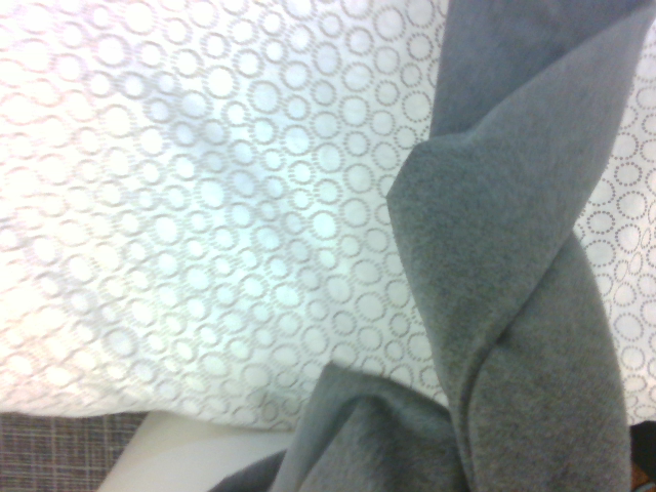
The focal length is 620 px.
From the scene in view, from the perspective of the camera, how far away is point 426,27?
0.28m

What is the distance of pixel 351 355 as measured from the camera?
12.40 inches

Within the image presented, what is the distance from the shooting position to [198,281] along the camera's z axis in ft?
1.00

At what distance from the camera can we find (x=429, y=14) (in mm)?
285

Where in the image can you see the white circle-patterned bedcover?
(205,205)

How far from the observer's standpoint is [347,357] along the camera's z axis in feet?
1.03
